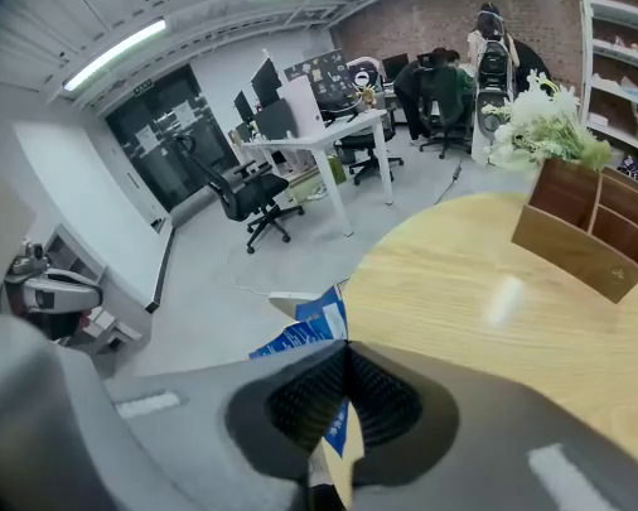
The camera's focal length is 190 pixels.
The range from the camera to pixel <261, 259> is 1.67m.
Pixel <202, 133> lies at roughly 3.22m from the camera.
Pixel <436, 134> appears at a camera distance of 2.10m.
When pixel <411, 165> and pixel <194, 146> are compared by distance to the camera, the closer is pixel <194, 146>.
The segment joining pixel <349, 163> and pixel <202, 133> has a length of 3.16m.
